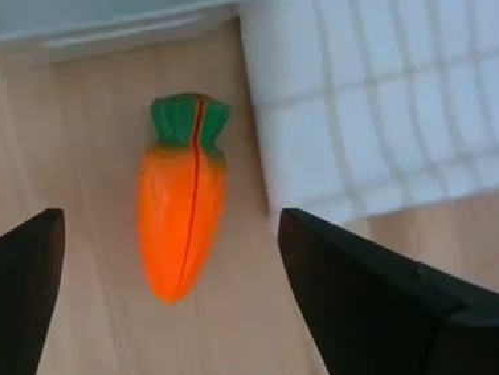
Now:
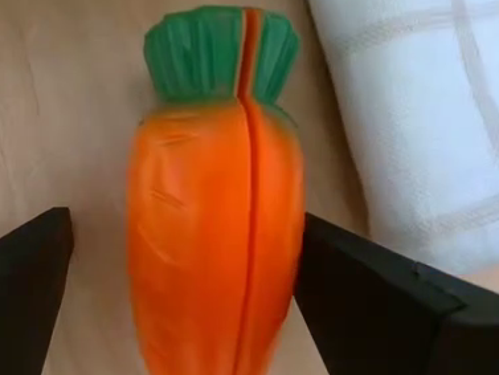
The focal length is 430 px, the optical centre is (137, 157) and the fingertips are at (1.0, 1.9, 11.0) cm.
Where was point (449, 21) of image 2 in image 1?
[320, 96]
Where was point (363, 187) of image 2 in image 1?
[264, 183]
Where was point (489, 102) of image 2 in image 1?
[339, 140]
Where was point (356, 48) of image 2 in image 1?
[266, 111]
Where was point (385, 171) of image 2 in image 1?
[275, 176]
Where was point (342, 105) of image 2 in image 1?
[258, 138]
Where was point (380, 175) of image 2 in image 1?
[272, 178]
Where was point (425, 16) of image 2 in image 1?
[304, 96]
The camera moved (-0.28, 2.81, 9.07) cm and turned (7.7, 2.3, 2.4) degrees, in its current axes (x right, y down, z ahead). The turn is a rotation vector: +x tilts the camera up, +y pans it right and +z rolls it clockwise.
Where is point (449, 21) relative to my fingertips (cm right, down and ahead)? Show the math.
Same point in image 1: (320, 96)
Lens distortion: small
Without the rotation = (320, 96) rotated by (-7.7, -2.3, -2.4) degrees = (297, 148)
Disparity in x = 297 - 449 = -152 px
Pixels from centre = 297 - 137 = 160 px
Depth = (focal length * move right - pixels from centre * move ahead) / disparity = (430 * (-0.28) - 160 * 9.07) / (-152) = (-120.4 - 1451.2) / (-152) = -1571.6 / (-152) = 10.3 cm
Right of the camera = (x - centre x) * depth / focal length = (449 - 137) * 10.3 / 430 = 7.5 cm
Down from the camera = (y - centre y) * depth / focal length = (21 - 157) * 10.3 / 430 = -3.3 cm
From the fingertips = (right, down, depth) - fingertips = (7.5, -3.3, 10.3) - (1.0, 1.9, 11.0) = (6.5, -5.2, -0.7) cm
Would the fingertips close on that exact spot? no
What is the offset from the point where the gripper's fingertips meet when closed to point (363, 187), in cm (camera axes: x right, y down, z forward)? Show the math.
Same point in image 1: (264, 183)
Lens distortion: small
Without the rotation = (264, 183) rotated by (-7.7, -2.3, -2.4) degrees = (250, 236)
Disparity in x = 250 - 363 = -113 px
Pixels from centre = 250 - 137 = 113 px
Depth = (focal length * move right - pixels from centre * move ahead) / disparity = (430 * (-0.28) - 113 * 9.07) / (-113) = (-120.4 - 1024.91) / (-113) = -1145.31 / (-113) = 10.1 cm
Right of the camera = (x - centre x) * depth / focal length = (363 - 137) * 10.1 / 430 = 5.3 cm
Down from the camera = (y - centre y) * depth / focal length = (187 - 157) * 10.1 / 430 = 0.7 cm
From the fingertips = (right, down, depth) - fingertips = (5.3, 0.7, 10.1) - (1.0, 1.9, 11.0) = (4.3, -1.2, -0.9) cm
Would the fingertips close on that exact spot? maybe
